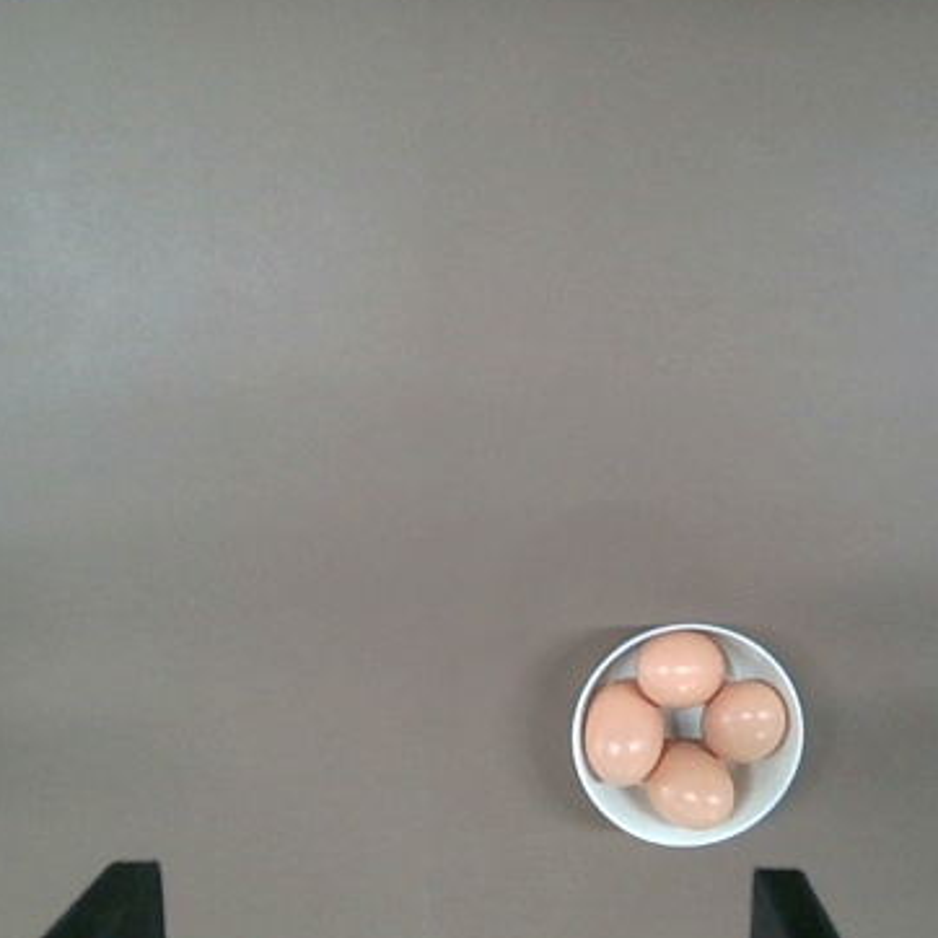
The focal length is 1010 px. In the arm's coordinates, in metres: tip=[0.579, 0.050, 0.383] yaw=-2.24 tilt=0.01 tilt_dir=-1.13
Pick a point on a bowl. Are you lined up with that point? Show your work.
Bowl: at (687, 732)
Spot straight below the gripper: (503, 558)
Error right in the image: about 0.099 m
Error up in the image: about -0.094 m
Image right, in the arm's axes = (cos(yaw), sin(yaw)) = (cos(-2.24), sin(-2.24)) = (-0.620, -0.784)
Image up, in the arm's axes = (-sin(yaw), cos(yaw)) = (0.784, -0.620)
Move = error right * image right + error up * image up = 0.099 * (-0.620, -0.784) + (-0.094) * (0.784, -0.620) = (-0.135, -0.019) m
New position = tip + move = (0.579, 0.050) + (-0.135, -0.019) = (0.444, 0.031) m
Length of the move = sqrt((-0.135)^2 + (-0.019)^2) = 0.136 m
Lined up (within 0.02 m)? 0.136 >= 0.02, so no
